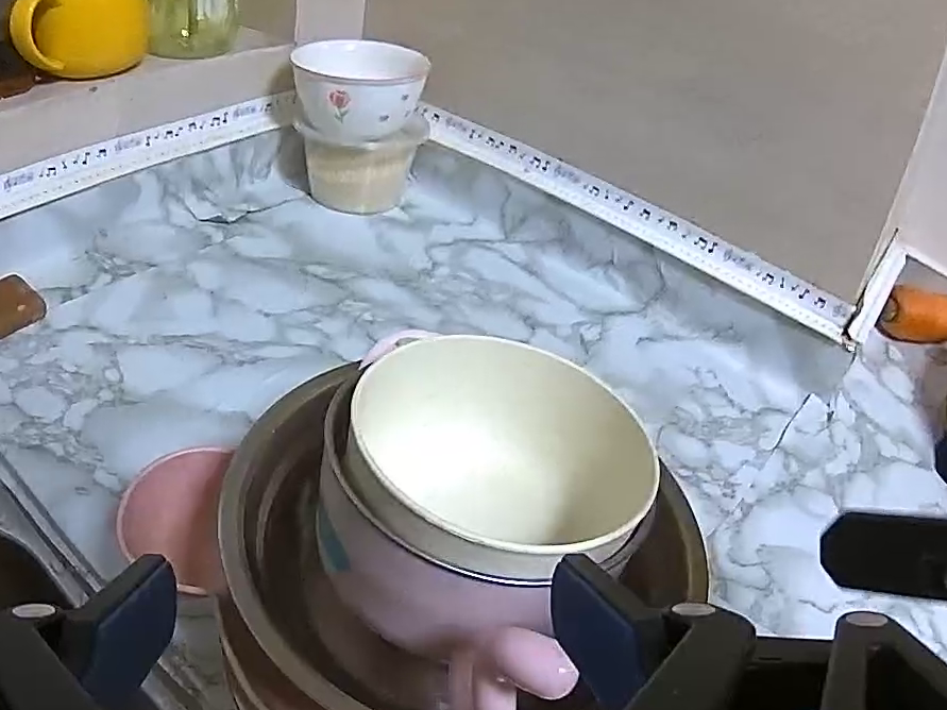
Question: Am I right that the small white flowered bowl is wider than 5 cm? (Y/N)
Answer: Y.

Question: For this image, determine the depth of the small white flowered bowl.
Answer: 57.2 cm.

